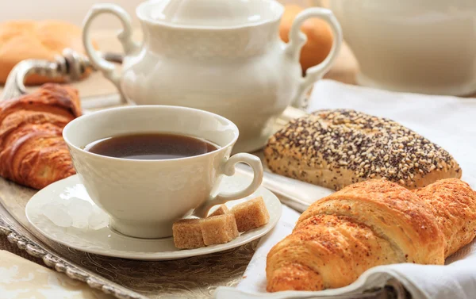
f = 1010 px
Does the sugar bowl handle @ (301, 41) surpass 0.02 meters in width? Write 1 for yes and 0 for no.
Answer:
1
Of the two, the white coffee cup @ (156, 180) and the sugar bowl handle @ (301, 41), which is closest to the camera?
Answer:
The white coffee cup
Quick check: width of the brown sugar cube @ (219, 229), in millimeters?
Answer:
~16 millimeters
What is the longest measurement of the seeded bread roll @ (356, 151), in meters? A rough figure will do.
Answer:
~0.13 meters
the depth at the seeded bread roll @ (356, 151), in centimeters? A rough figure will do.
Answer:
~69 centimeters
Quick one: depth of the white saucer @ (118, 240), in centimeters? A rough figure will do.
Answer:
~59 centimeters
